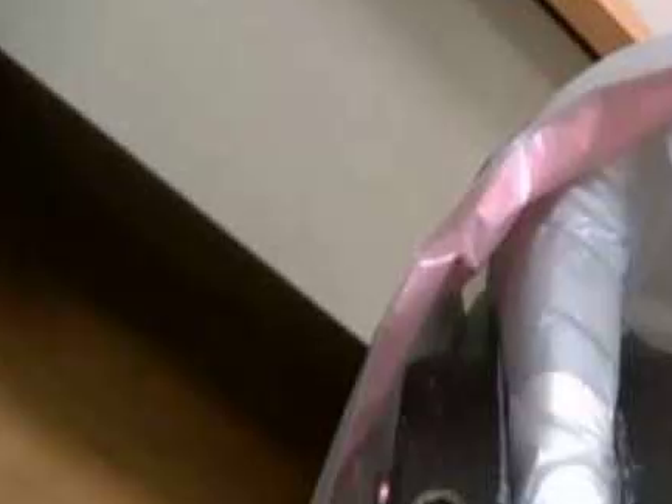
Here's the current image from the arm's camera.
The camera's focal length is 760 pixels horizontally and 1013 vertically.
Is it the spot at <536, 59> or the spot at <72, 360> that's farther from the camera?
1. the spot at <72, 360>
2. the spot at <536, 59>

1.

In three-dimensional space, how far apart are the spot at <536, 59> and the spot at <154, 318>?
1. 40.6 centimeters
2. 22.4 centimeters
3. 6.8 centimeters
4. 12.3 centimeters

1.

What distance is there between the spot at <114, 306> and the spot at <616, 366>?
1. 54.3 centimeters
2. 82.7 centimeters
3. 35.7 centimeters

1.

